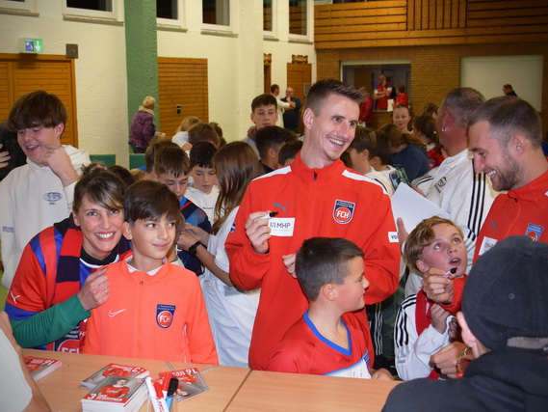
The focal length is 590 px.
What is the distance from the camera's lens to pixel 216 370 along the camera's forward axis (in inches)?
99.9

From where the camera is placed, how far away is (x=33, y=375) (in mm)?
2405

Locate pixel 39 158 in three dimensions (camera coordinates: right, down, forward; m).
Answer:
(-1.50, -0.30, 3.78)

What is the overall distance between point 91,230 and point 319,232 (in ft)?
3.68

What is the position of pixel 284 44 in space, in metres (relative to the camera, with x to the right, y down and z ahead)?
(0.33, -4.97, 18.32)

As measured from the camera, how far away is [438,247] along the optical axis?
332 cm

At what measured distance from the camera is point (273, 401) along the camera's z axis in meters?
2.24

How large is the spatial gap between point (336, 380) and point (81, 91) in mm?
10273

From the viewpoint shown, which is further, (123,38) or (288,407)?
(123,38)

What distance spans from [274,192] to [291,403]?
43.9 inches

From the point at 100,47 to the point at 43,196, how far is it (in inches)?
341

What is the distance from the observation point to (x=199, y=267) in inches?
160

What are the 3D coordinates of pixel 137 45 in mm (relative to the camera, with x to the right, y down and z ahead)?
(-2792, -3263, 12066)

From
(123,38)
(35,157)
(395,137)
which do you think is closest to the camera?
(35,157)

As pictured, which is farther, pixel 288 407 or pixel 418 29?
pixel 418 29

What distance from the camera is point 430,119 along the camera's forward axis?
797cm

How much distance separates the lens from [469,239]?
3.72m

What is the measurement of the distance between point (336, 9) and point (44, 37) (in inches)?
435

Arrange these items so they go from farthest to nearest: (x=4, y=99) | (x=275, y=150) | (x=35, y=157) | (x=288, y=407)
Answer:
(x=4, y=99) > (x=275, y=150) > (x=35, y=157) > (x=288, y=407)

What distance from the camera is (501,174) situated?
9.14 ft

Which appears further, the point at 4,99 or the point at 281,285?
the point at 4,99

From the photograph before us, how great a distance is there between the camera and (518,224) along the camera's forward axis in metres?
2.77

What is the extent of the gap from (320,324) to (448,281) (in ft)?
2.07
